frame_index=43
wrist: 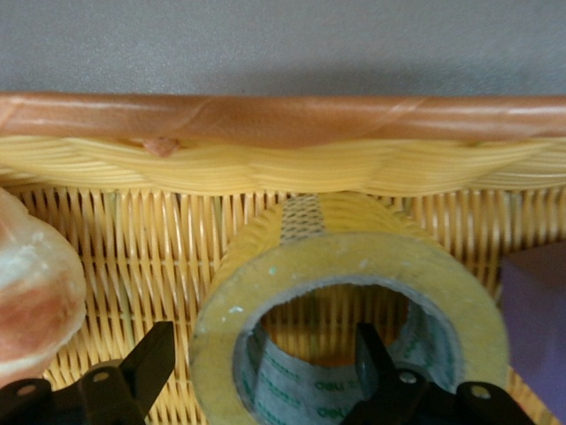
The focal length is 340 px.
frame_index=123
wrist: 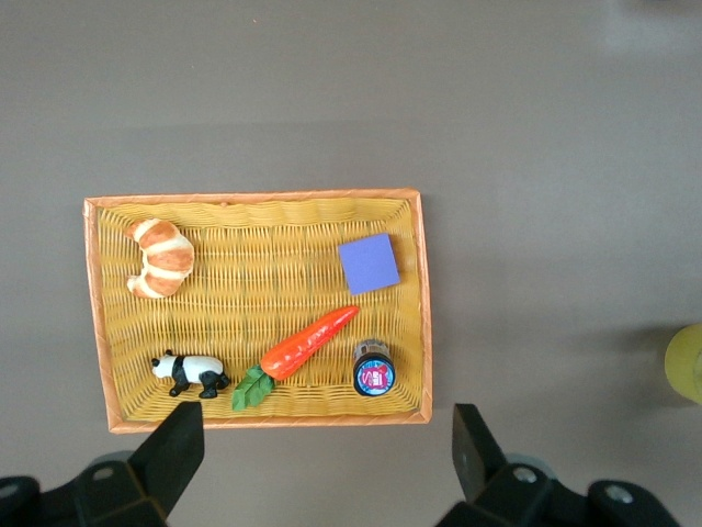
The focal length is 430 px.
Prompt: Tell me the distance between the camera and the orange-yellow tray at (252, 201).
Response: 500 mm.

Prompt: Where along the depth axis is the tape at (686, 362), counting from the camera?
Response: 552 mm.

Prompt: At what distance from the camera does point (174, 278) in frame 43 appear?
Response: 164 mm.

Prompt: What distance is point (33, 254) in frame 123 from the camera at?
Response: 553 mm.

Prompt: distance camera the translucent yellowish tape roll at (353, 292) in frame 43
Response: 168 mm.

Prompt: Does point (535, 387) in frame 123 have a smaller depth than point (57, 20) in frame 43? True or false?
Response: False.

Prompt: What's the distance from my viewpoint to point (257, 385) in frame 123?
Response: 540 mm.

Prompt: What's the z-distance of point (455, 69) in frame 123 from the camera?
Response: 549 mm.

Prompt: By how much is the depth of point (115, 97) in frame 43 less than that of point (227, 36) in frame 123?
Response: 453 mm.

